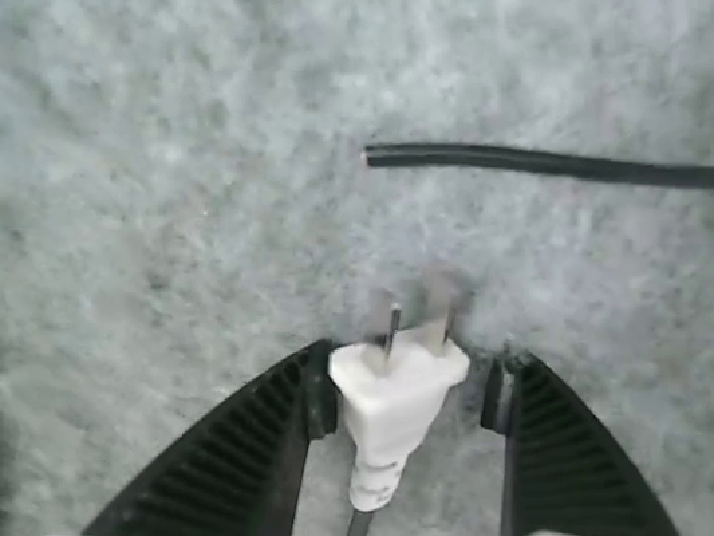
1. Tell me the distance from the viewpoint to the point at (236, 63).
Looks like 93 mm.
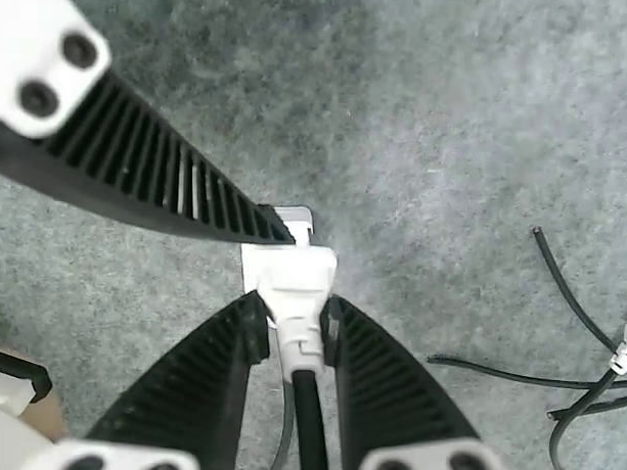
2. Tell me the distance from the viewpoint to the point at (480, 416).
Looks like 259 mm.
